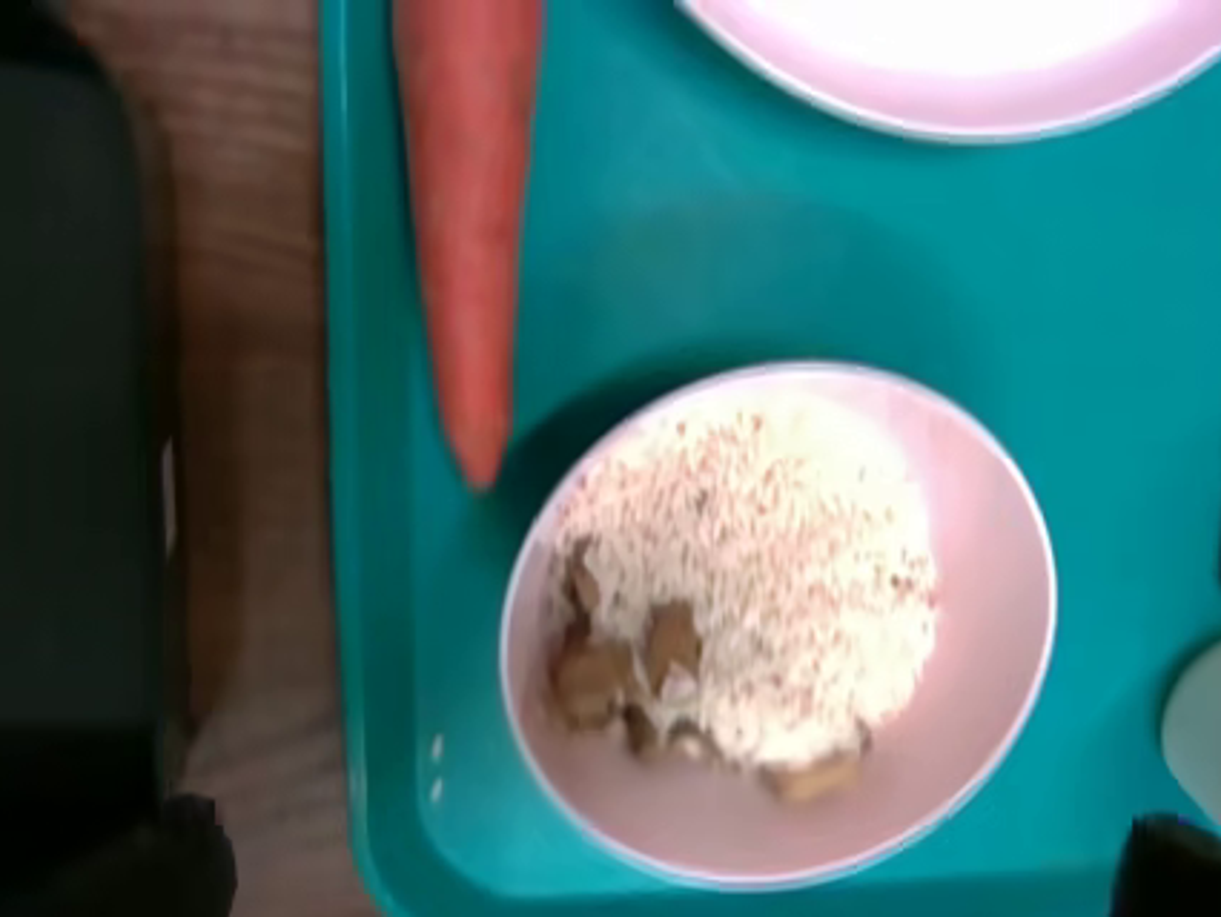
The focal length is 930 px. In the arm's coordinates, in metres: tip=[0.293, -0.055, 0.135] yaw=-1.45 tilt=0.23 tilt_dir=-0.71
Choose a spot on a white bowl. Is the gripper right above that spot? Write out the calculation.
White bowl: at (778, 620)
Where the gripper would land: (579, 508)
Gap right in the picture ≈ 0.046 m
Gap up in the picture ≈ -0.027 m
Picture right, in the arm's axes = (cos(yaw), sin(yaw)) = (cos(-1.45), sin(-1.45)) = (0.121, -0.993)
Picture up, in the arm's axes = (-sin(yaw), cos(yaw)) = (0.993, 0.121)
Move = gap right × picture right + gap up × picture up = 0.046 × (0.121, -0.993) + (-0.027) × (0.993, 0.121) = (-0.021, -0.049) m
Goal = tip + move = (0.293, -0.055) + (-0.021, -0.049) = (0.272, -0.104) m
Distance to move = √((-0.021)² + (-0.049)²) = 0.053 m
Lined up (within 0.02 m)? 0.053 ≥ 0.02, so no
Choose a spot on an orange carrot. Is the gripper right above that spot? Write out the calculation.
Orange carrot: at (468, 199)
Where the gripper would land: (579, 508)
Gap right in the picture ≈ -0.021 m
Gap up in the picture ≈ 0.067 m
Picture right, in the arm's axes = (cos(yaw), sin(yaw)) = (cos(-1.45), sin(-1.45)) = (0.121, -0.993)
Picture up, in the arm's axes = (-sin(yaw), cos(yaw)) = (0.993, 0.121)
Move = gap right × picture right + gap up × picture up = -0.021 × (0.121, -0.993) + 0.067 × (0.993, 0.121) = (0.064, 0.029) m
Goal = tip + move = (0.293, -0.055) + (0.064, 0.029) = (0.357, -0.026) m
Distance to move = √(0.064² + 0.029²) = 0.070 m
Lined up (within 0.02 m)? 0.070 ≥ 0.02, so no
